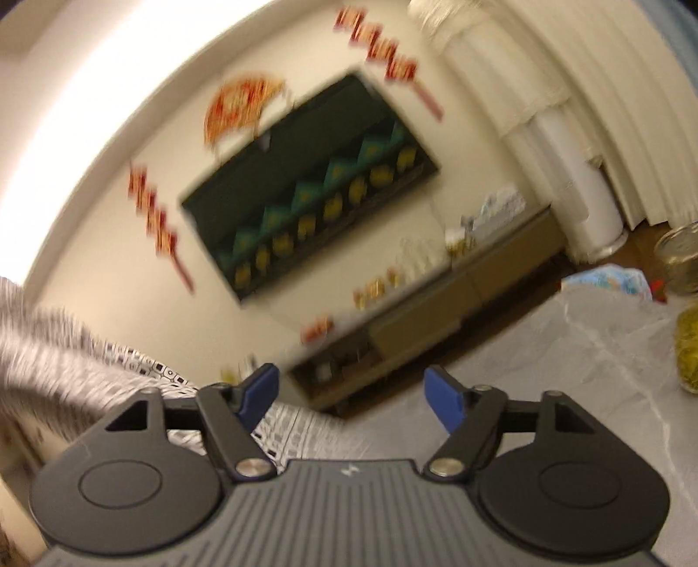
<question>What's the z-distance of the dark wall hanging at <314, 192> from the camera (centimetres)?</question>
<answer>It's 175.4 cm away.</answer>
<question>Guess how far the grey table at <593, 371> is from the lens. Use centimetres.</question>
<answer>Depth: 29.3 cm.</answer>
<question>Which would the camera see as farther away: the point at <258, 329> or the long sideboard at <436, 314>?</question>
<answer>The point at <258, 329>, it's more distant.</answer>
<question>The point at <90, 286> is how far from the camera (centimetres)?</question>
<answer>218.5 cm from the camera.</answer>
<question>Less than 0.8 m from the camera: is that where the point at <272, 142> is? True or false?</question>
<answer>false</answer>
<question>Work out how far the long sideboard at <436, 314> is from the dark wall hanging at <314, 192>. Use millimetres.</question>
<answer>About 929 mm apart.</answer>
